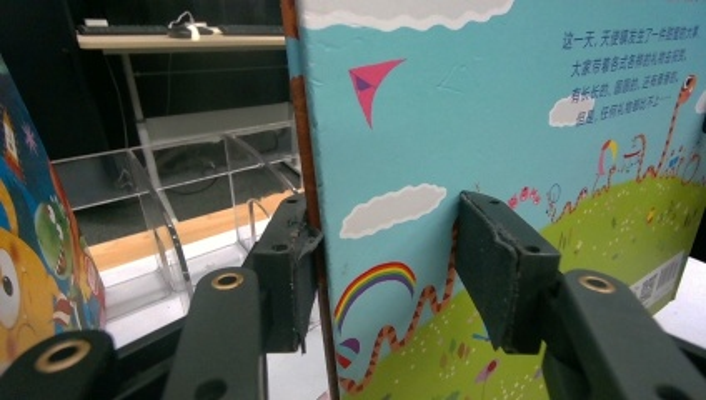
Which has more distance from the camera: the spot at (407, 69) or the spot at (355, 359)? The spot at (355, 359)
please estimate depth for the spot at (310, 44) Around 2.8 inches
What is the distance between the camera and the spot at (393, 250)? Around 3.9 inches
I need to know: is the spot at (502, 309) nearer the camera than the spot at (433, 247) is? Yep
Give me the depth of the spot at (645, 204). Around 8.5 inches
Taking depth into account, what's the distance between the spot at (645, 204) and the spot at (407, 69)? Around 8.3 inches
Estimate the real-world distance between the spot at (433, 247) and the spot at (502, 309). Around 1.4 inches
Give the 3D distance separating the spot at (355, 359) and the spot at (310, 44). Around 3.4 inches
